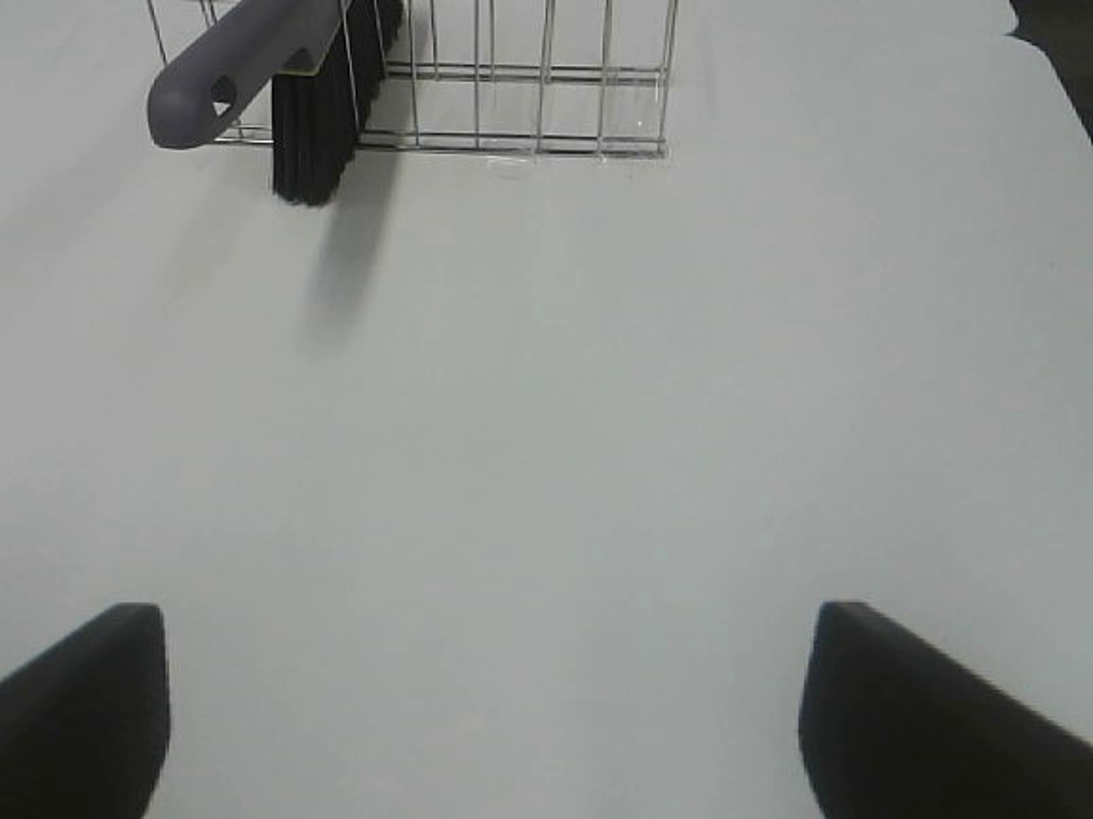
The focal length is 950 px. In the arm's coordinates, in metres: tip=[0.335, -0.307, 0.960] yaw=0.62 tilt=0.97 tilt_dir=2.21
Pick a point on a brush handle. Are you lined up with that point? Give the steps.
Brush handle: at (259, 38)
Spot straight below the gripper: below the picture
Error right in the picture ~ -0.096 m
Error up in the picture ~ 0.336 m
Picture right, in the arm's axes = (cos(yaw), sin(yaw)) = (cos(0.62), sin(0.62)) = (0.814, 0.581)
Picture up, in the arm's axes = (-sin(yaw), cos(yaw)) = (-0.581, 0.814)
Move = error right * picture right + error up * picture up = -0.096 * (0.814, 0.581) + 0.336 * (-0.581, 0.814) = (-0.273, 0.218) m
New position = tip + move = (0.335, -0.307) + (-0.273, 0.218) = (0.062, -0.089) m
Distance to move = sqrt((-0.273)**2 + 0.218**2) = 0.349 m
Lined up (within 0.02 m)? 0.349 >= 0.02, so no
